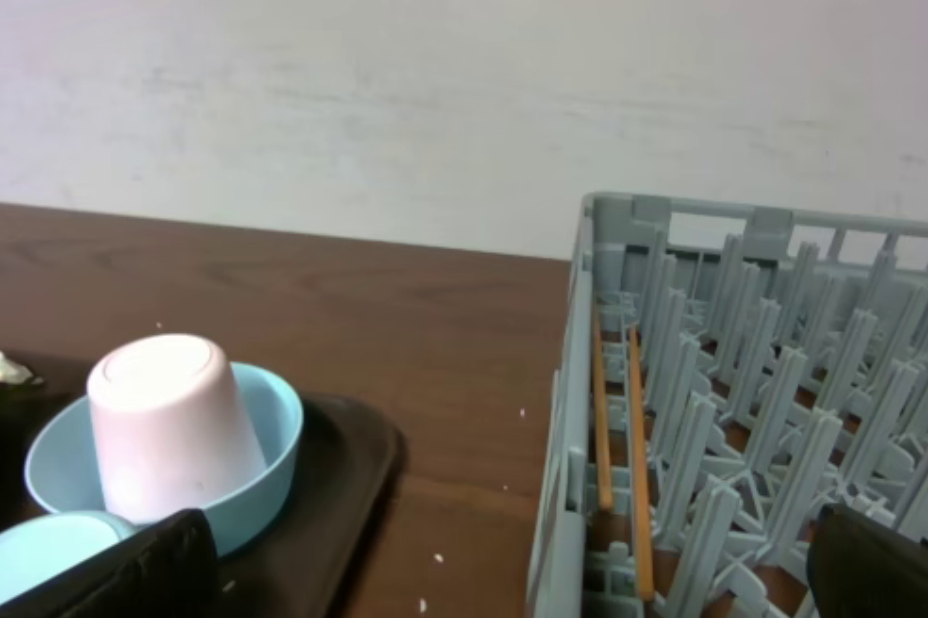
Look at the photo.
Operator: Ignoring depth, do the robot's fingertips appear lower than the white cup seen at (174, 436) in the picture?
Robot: yes
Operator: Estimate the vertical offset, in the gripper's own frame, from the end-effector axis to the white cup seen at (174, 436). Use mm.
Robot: down by 71
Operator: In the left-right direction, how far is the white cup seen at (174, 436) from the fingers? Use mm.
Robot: left by 135
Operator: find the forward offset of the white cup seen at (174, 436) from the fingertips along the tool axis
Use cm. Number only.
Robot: 13.9
